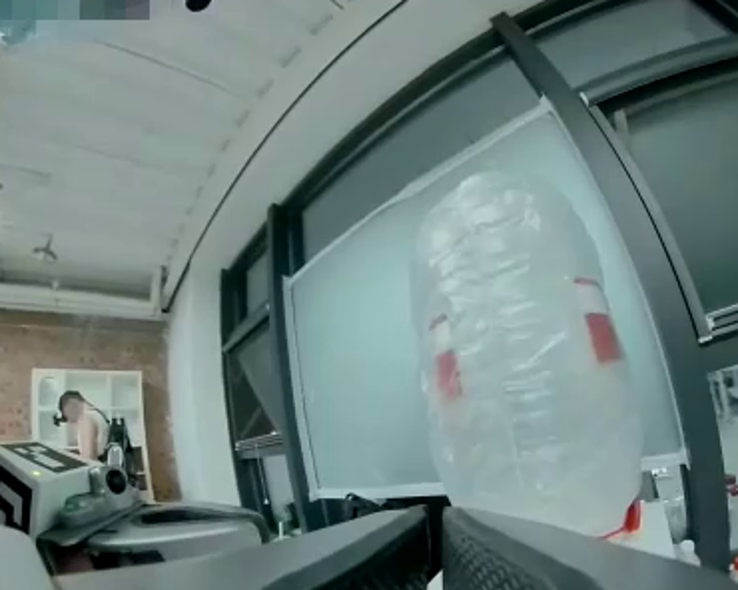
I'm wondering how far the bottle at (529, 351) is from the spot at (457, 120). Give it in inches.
56.6in
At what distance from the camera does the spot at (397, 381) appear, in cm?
118.8cm
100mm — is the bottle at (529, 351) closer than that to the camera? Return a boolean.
false
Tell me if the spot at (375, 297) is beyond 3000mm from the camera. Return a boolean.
false
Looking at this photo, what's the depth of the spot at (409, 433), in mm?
1093mm
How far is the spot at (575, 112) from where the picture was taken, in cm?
79.7cm
